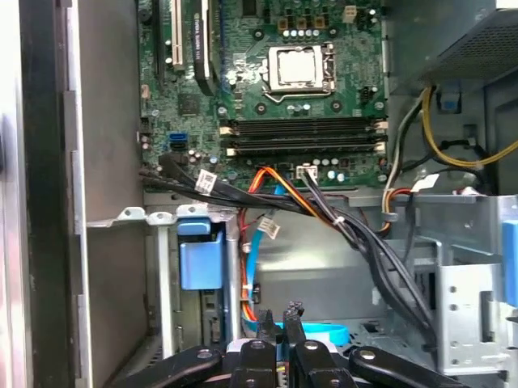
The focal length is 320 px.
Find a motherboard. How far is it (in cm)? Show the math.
Location: (254, 84)
Edge pixels: (141, 94), (384, 94)
Span in the image = 384 − 141 = 243 px
True span ≈ 24.3 cm
Distance = focal length × true span ÷ span in the image = 320 × 24.3 ÷ 243 = 32.0 cm
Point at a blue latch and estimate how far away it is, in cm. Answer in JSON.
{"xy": [200, 258], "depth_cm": 18.0}
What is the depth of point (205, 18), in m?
0.250
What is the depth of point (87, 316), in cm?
16.9
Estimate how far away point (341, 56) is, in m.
0.320
